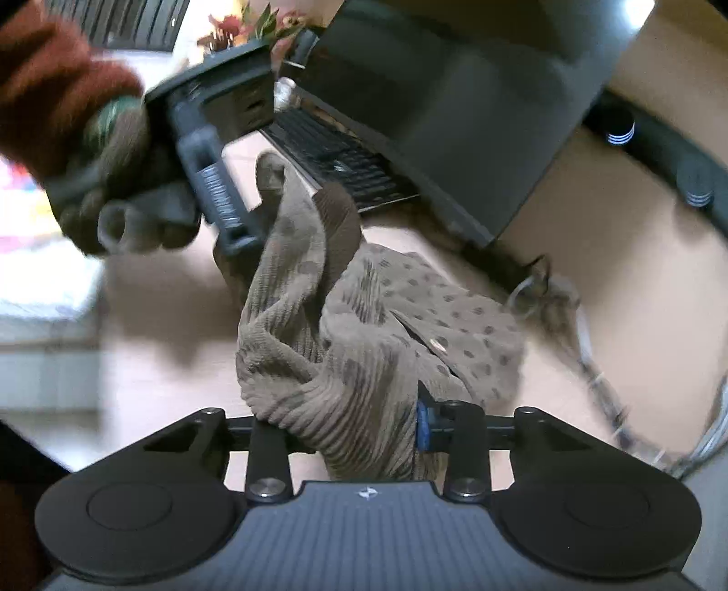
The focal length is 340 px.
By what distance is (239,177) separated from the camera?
46.1 centimetres

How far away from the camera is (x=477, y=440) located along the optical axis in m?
0.07

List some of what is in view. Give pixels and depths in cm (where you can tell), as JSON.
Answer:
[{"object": "monitor", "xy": [455, 100], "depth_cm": 37.9}, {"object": "keyboard", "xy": [346, 158], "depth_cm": 54.0}, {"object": "garment", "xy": [410, 328]}, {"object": "desk", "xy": [150, 364], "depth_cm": 20.9}, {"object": "red sleeve", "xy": [49, 91]}]

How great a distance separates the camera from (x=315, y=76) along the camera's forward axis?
0.66 meters

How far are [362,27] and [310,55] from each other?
0.695 feet

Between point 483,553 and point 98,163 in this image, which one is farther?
point 98,163

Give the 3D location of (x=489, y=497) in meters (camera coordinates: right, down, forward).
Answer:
(0.023, 0.035, 0.055)

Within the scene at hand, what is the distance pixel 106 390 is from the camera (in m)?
0.18

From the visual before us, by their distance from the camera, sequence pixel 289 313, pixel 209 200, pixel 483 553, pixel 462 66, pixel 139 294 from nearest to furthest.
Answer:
pixel 483 553, pixel 289 313, pixel 209 200, pixel 139 294, pixel 462 66

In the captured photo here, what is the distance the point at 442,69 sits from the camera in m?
0.39

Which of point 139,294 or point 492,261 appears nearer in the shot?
point 139,294

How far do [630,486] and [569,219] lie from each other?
51.1 centimetres

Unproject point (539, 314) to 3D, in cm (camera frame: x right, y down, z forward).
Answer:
(25.8, 0.6, 47.2)

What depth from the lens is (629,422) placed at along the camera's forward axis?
0.37 m

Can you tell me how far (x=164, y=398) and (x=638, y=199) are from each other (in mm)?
590

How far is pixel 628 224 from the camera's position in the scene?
375 millimetres

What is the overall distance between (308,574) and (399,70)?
0.60 meters

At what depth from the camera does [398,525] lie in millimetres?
48
